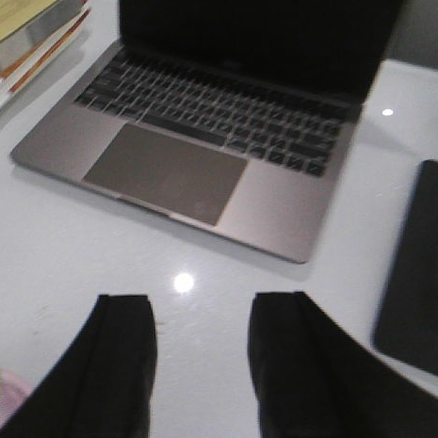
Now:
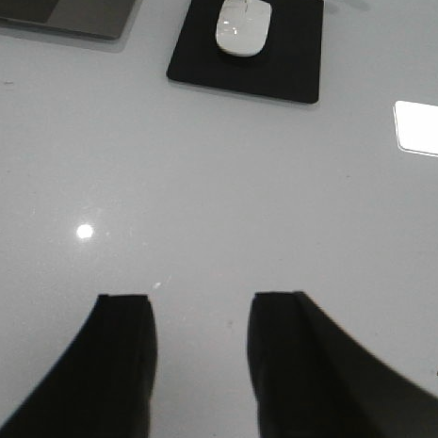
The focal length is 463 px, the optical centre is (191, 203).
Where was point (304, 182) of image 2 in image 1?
out of view
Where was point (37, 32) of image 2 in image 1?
[202, 234]
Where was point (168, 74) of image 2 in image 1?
[375, 342]
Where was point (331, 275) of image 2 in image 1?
out of view
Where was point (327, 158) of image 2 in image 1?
out of view
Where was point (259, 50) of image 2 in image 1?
out of view
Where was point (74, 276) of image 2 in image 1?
out of view
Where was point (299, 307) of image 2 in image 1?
on the gripper
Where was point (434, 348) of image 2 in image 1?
out of view
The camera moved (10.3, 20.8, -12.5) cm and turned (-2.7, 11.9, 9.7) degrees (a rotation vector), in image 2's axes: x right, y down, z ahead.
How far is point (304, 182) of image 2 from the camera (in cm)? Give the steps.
Same point in image 1: out of view, so can't triangulate
Estimated depth ~ 42.7 cm
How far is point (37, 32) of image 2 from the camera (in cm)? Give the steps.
Same point in image 1: (202, 234)
Lens distortion: small
Corrected for the turn = (202, 234) rotated by (2.7, -11.9, -9.7) degrees = (109, 218)
Shift in y = 218 - 32 = 186 px
Pixels from centre = 218 - 203 = 15 px
Depth = (focal length * move down - pixels from centre * move ahead) / shift = (463 * 20.8 - 15 * (-12.5)) / 186 = (9630.4 - (-187.5)) / 186 = 9817.9 / 186 = 52.8 cm
